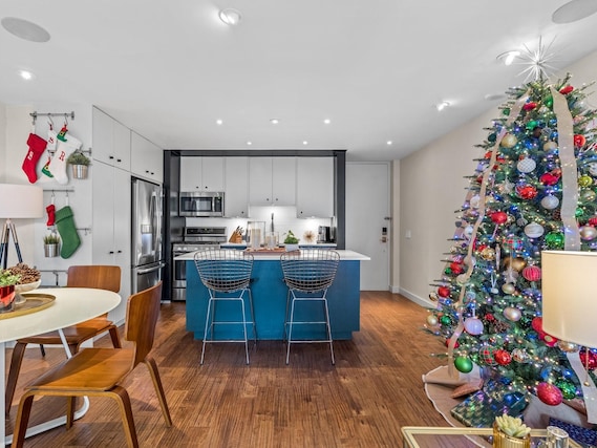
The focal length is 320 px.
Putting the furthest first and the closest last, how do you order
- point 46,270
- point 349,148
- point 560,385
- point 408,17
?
point 349,148 → point 46,270 → point 408,17 → point 560,385

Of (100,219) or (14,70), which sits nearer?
(14,70)

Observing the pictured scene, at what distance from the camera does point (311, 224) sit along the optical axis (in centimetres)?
550

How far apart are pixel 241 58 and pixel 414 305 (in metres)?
4.15

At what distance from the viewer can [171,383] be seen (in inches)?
94.1

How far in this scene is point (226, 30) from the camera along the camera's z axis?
1.98 metres

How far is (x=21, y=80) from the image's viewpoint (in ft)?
8.80

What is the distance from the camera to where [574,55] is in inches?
90.3

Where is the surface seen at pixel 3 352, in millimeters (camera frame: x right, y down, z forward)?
(-1423, 617, 1510)

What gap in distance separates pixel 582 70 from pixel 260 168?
3.95 m

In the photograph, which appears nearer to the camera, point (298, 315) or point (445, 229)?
point (298, 315)

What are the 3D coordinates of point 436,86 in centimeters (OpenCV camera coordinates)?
(121, -120, 278)

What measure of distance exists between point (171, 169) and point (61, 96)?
6.78 feet

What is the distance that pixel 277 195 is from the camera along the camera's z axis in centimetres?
522

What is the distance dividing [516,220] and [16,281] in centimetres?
266

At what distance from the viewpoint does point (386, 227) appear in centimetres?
597

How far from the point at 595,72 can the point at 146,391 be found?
390 centimetres

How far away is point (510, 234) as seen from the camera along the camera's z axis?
176 cm

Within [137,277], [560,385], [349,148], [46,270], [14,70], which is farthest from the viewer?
[349,148]

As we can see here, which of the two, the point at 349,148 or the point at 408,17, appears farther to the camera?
the point at 349,148

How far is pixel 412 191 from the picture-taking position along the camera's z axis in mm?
5195

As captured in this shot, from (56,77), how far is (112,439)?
9.03 ft

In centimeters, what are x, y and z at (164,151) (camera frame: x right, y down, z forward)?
(-214, -115, 501)
